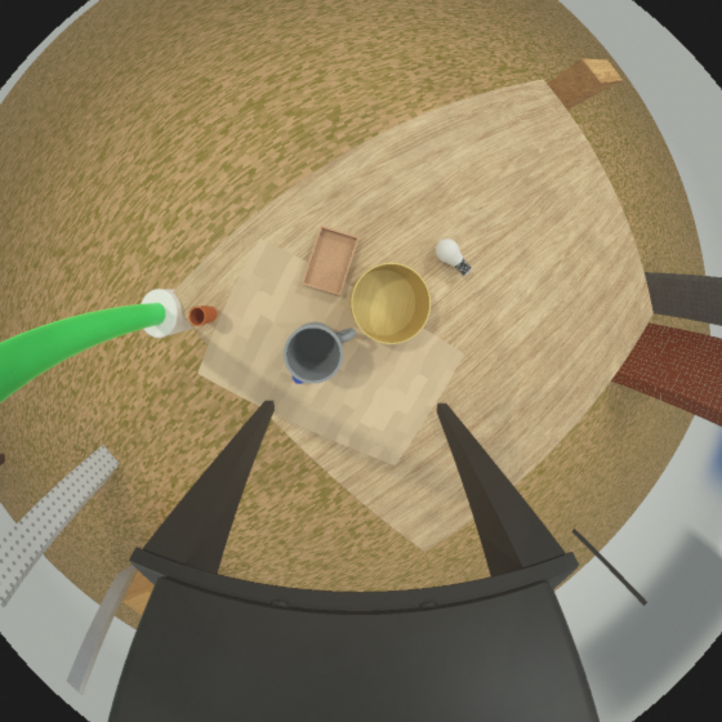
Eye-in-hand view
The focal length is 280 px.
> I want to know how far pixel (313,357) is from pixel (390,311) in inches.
6.2
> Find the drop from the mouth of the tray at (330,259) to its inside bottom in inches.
0.5
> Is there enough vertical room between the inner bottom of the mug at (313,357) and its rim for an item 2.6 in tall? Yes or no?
Yes.
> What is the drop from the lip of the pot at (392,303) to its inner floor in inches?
2.4
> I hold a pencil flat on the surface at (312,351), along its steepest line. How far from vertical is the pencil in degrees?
90
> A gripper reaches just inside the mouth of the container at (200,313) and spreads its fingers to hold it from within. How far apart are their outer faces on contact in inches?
1.1
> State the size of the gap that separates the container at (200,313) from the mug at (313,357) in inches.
5.6
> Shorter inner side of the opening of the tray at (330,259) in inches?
2.4
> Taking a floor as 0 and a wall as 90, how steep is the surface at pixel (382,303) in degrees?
0
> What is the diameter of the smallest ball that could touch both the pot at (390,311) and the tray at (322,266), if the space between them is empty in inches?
0.6
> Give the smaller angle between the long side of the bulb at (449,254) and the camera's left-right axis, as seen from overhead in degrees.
40
